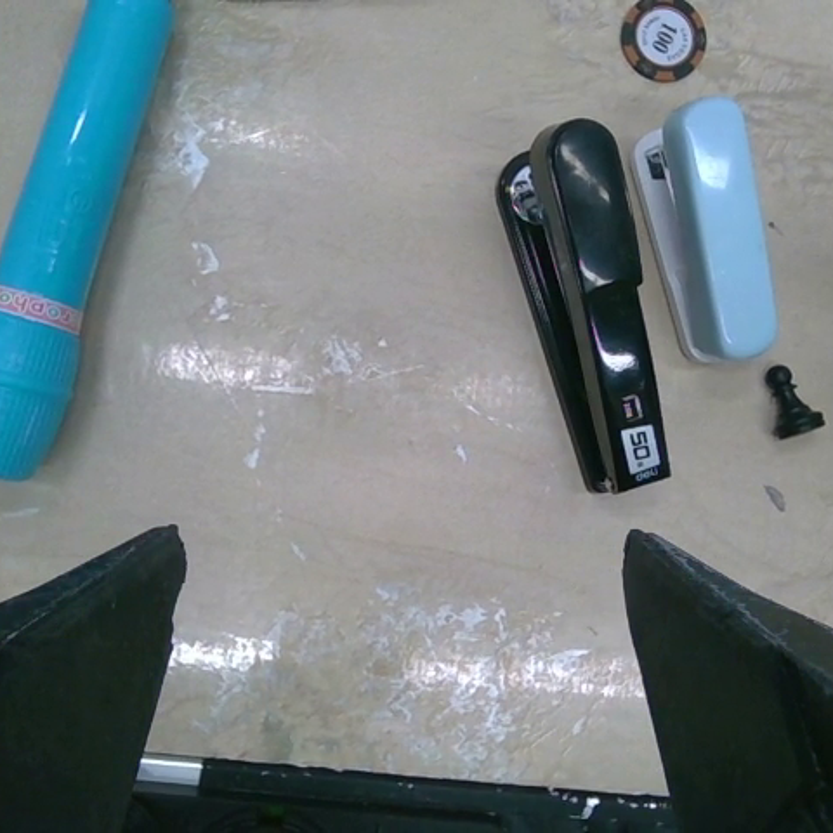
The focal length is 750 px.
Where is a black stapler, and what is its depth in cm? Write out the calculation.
Pixel: (563, 183)
Edges: (549, 129), (621, 489)
Apparent size = sqrt((621 - 549)**2 + (489 - 129)**2) = 367 px
True size ~ 14.0 cm
Distance from the camera = focal length * true size / apparent size = 750 * 14.0 / 367 = 28.6 cm
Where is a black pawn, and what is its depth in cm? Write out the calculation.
Pixel: (797, 420)
Edges: (784, 365), (801, 432)
Apparent size = sqrt((801 - 784)**2 + (432 - 365)**2) = 69 px
True size ~ 3.1 cm
Distance from the camera = focal length * true size / apparent size = 750 * 3.1 / 69 = 33.7 cm
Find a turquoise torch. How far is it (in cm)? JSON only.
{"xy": [6, 391], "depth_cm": 27.0}
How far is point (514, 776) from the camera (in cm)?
32.9
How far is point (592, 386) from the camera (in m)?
0.292
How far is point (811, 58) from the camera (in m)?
0.346
